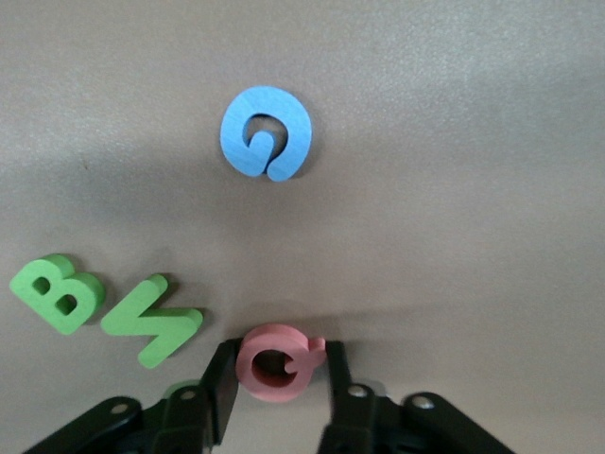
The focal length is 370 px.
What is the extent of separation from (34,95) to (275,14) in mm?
92

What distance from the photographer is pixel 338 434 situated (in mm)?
89

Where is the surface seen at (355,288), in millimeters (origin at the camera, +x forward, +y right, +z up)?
(147, 21, -24)

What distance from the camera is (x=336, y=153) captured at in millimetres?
134

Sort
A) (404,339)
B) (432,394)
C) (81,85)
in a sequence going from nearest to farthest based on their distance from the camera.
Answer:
1. (432,394)
2. (81,85)
3. (404,339)

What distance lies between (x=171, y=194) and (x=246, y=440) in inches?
4.63

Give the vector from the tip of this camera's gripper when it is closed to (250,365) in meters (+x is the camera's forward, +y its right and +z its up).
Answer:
(-0.016, -0.011, 0.004)

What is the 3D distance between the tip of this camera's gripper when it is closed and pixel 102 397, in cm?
8.3

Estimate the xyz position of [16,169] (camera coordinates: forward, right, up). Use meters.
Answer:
(0.139, -0.110, 0.022)

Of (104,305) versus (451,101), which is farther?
(104,305)

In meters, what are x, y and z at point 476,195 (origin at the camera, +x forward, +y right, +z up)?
(0.136, 0.064, 0.012)

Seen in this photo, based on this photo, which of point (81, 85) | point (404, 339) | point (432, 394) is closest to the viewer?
point (432, 394)

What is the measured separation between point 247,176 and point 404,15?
0.253 feet

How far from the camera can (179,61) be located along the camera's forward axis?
0.13 m

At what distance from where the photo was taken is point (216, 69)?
128 millimetres

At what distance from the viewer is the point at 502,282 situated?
14.5cm

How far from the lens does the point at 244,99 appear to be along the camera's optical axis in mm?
123

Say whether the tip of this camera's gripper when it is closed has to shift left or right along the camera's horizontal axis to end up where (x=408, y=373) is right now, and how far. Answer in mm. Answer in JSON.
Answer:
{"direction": "right", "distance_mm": 56}

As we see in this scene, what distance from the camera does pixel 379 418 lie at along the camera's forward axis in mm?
108

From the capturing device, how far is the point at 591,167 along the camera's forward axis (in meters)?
0.13

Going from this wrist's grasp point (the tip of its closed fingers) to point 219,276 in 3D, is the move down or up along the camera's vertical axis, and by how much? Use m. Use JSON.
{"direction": "up", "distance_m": 0.040}

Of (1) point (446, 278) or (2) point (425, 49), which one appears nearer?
(2) point (425, 49)

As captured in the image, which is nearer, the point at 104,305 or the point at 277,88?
the point at 277,88

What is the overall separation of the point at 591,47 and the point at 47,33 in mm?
186

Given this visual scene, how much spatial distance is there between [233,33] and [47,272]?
11.5 centimetres

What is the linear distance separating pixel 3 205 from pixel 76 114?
4.9cm

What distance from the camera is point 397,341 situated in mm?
153
